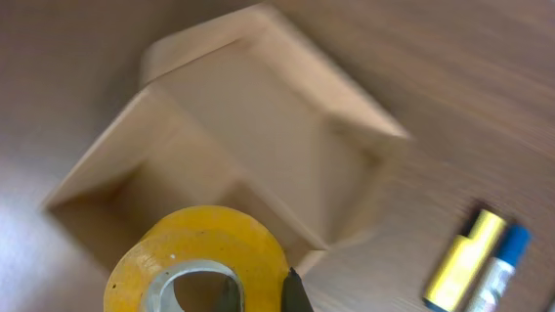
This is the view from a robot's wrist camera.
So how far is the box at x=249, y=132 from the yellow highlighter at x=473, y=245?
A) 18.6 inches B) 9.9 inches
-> B
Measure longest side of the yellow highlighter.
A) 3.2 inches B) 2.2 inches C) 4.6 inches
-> C
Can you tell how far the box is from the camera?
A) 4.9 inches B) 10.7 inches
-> B
